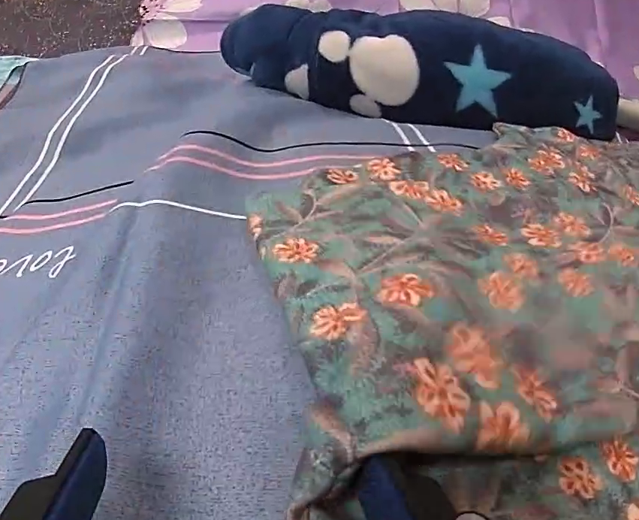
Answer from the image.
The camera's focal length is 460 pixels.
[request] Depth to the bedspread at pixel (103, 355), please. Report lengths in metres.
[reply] 0.144 m
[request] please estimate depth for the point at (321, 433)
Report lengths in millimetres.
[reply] 118 mm
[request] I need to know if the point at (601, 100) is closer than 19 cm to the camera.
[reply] no
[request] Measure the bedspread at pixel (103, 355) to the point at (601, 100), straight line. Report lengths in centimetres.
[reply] 39.0 cm
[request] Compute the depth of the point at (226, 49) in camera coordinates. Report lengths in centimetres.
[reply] 41.6 cm
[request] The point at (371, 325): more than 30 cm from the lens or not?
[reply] no
